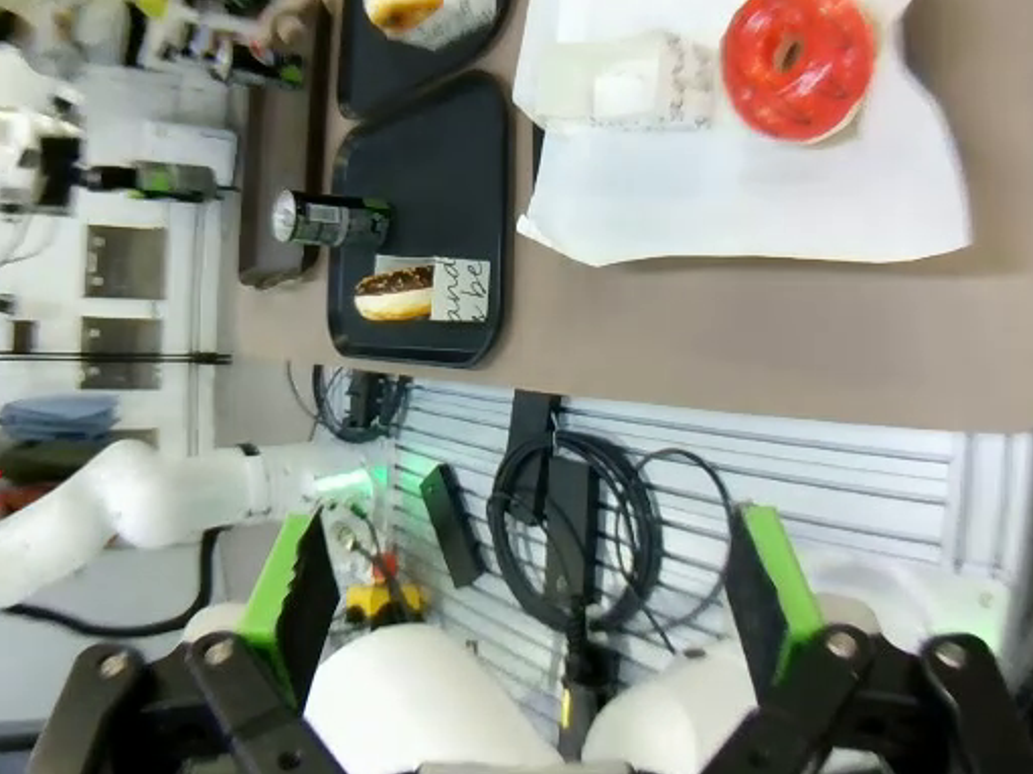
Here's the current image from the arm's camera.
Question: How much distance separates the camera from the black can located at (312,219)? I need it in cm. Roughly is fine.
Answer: 69 cm, roughly.

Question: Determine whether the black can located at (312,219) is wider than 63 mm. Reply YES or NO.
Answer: NO

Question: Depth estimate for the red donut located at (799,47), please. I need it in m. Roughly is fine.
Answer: It's about 0.35 m away.

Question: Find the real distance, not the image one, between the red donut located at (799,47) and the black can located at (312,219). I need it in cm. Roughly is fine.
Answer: That's roughly 49 cm.

